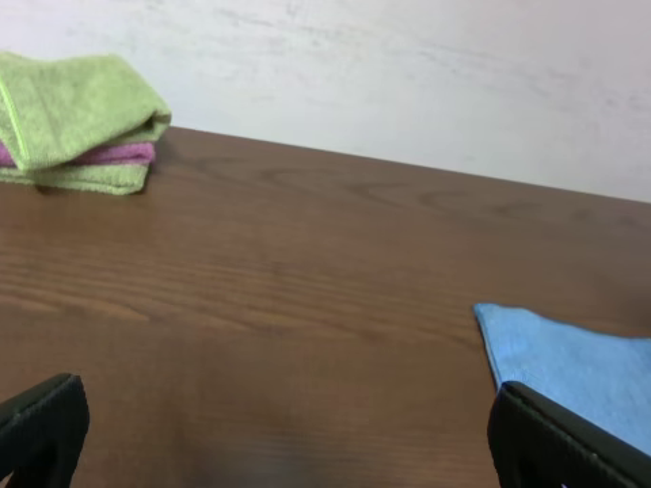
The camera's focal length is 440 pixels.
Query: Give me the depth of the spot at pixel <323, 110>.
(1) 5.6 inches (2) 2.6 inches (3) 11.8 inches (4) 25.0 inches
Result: (4) 25.0 inches
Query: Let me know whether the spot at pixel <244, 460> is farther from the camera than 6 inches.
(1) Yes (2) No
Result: (1) Yes
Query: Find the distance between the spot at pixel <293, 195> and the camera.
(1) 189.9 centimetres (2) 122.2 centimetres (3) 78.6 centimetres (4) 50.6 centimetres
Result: (4) 50.6 centimetres
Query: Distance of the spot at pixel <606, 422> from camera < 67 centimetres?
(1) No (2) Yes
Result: (2) Yes
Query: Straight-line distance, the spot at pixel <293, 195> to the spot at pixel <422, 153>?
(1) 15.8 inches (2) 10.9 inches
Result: (2) 10.9 inches
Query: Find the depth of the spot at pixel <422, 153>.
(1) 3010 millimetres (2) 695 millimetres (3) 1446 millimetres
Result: (2) 695 millimetres
